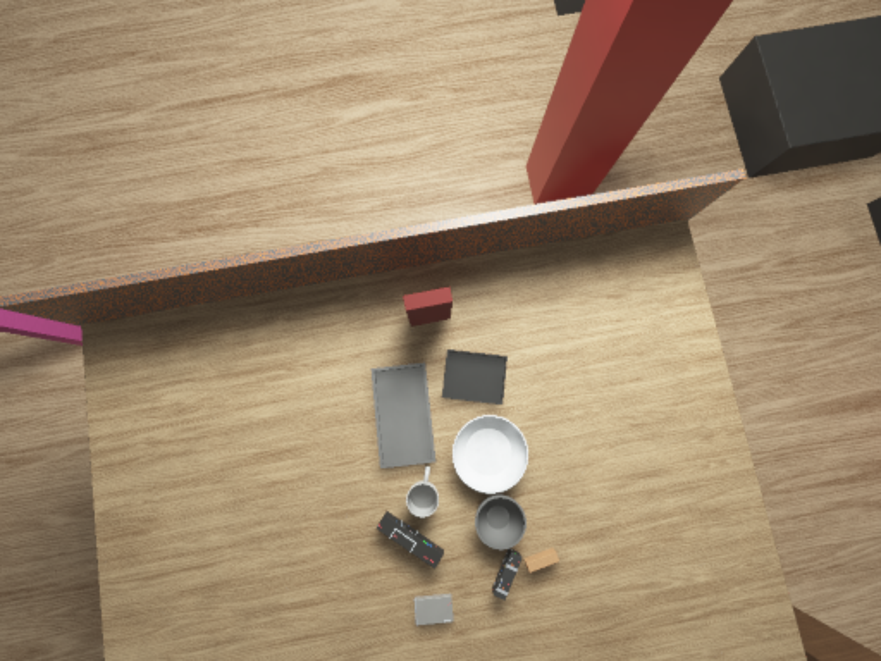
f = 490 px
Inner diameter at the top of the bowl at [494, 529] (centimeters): 10.2 centimetres
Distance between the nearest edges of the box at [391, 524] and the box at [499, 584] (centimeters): 13.1 centimetres
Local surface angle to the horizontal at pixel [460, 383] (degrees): 0 degrees
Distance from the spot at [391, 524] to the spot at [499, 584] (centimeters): 26.4 centimetres
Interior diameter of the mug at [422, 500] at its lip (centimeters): 6.6 centimetres
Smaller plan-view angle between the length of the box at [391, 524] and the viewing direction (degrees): 58 degrees
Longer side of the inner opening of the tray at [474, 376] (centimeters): 13.6 centimetres
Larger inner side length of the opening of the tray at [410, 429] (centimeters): 21.2 centimetres
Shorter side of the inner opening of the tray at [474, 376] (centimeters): 10.7 centimetres
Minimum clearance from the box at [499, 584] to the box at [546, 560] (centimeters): 1.3 centimetres
